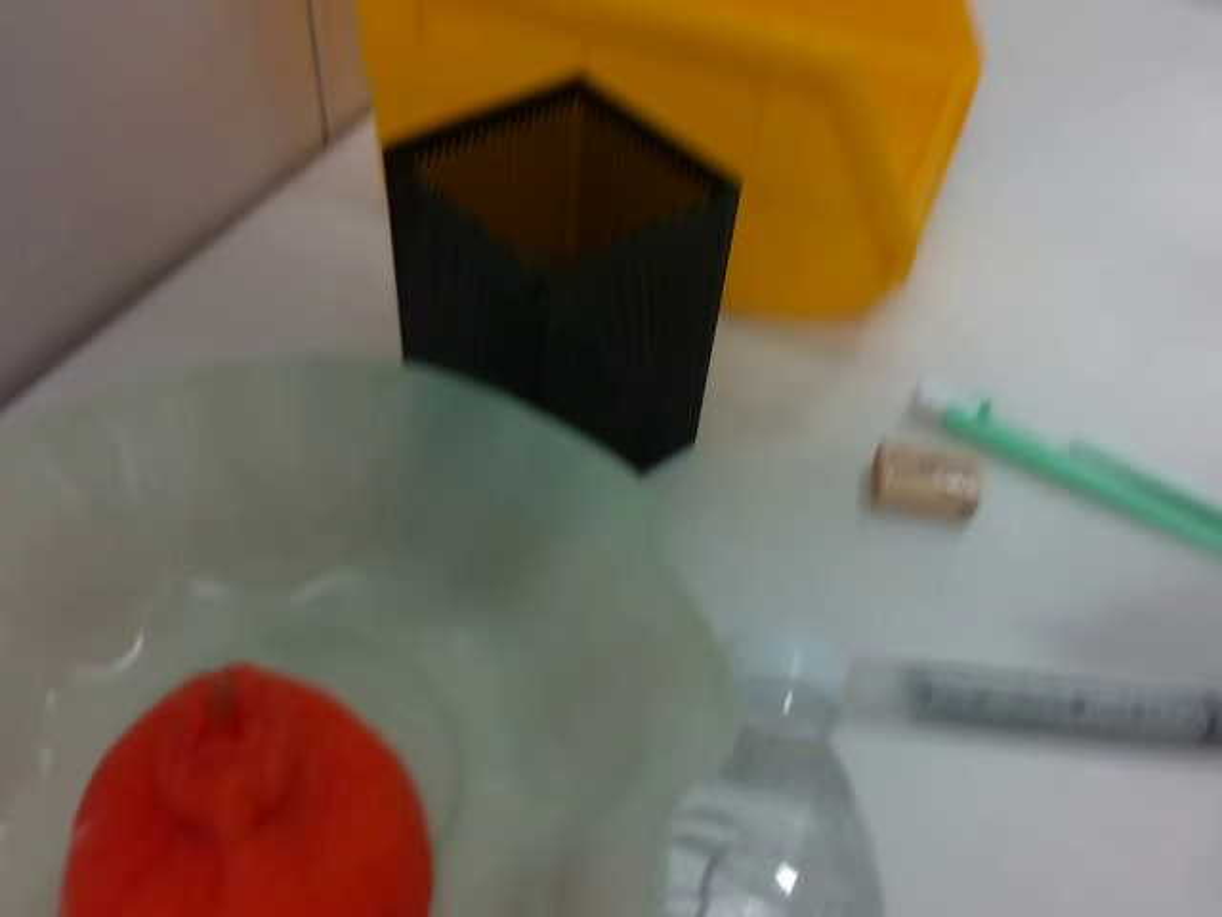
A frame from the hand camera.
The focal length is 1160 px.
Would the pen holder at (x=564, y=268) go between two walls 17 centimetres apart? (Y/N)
Y
